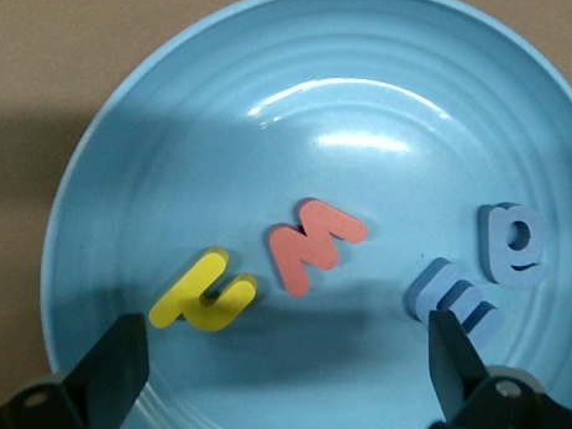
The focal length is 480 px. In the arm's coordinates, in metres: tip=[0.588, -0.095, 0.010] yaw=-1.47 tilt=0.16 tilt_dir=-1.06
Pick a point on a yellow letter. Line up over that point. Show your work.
Yellow letter: pixel (187, 293)
Where the gripper would land: (285, 305)
Gap right in the picture ~ -0.034 m
Gap up in the picture ~ 0.009 m
Picture right, in the arm's axes = (cos(yaw), sin(yaw)) = (cos(-1.47), sin(-1.47)) = (0.101, -0.995)
Picture up, in the arm's axes = (-sin(yaw), cos(yaw)) = (0.995, 0.101)
Move = gap right * picture right + gap up * picture up = -0.034 * (0.101, -0.995) + 0.009 * (0.995, 0.101) = (0.006, 0.035) m
Target = tip + move = (0.588, -0.095) + (0.006, 0.035) = (0.594, -0.060) m
Distance to move = sqrt(0.006**2 + 0.035**2) = 0.036 m
Lined up before moving (within 0.02 m)? 0.036 >= 0.02, so no
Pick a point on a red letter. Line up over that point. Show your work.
Red letter: pixel (315, 244)
Where the gripper would land: (285, 305)
Gap right in the picture ~ 0.011 m
Gap up in the picture ~ 0.025 m
Picture right, in the arm's axes = (cos(yaw), sin(yaw)) = (cos(-1.47), sin(-1.47)) = (0.101, -0.995)
Picture up, in the arm's axes = (-sin(yaw), cos(yaw)) = (0.995, 0.101)
Move = gap right * picture right + gap up * picture up = 0.011 * (0.101, -0.995) + 0.025 * (0.995, 0.101) = (0.026, -0.008) m
Target = tip + move = (0.588, -0.095) + (0.026, -0.008) = (0.614, -0.103) m
Distance to move = sqrt(0.026**2 + (-0.008)**2) = 0.027 m
Lined up before moving (within 0.02 m)? 0.027 >= 0.02, so no
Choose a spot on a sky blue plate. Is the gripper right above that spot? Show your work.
Sky blue plate: pixel (330, 68)
Where the gripper would land: (285, 305)
Gap right in the picture ~ 0.017 m
Gap up in the picture ~ 0.086 m
Picture right, in the arm's axes = (cos(yaw), sin(yaw)) = (cos(-1.47), sin(-1.47)) = (0.101, -0.995)
Picture up, in the arm's axes = (-sin(yaw), cos(yaw)) = (0.995, 0.101)
Move = gap right * picture right + gap up * picture up = 0.017 * (0.101, -0.995) + 0.086 * (0.995, 0.101) = (0.087, -0.008) m
Target = tip + move = (0.588, -0.095) + (0.087, -0.008) = (0.675, -0.103) m
Distance to move = sqrt(0.087**2 + (-0.008)**2) = 0.087 m
Lined up (within 0.02 m)? 0.087 >= 0.02, so no
